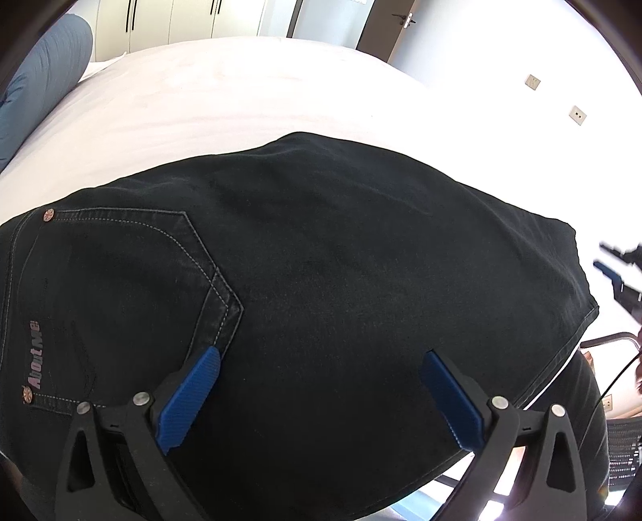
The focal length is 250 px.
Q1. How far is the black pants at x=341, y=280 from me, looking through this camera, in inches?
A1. 5.9

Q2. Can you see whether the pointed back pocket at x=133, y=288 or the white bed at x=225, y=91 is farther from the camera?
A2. white bed

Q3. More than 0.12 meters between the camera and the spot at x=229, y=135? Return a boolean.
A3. True

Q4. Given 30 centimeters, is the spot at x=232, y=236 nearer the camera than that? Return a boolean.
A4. True

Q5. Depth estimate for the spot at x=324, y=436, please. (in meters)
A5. 0.107

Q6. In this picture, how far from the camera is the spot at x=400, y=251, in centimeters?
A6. 17.0

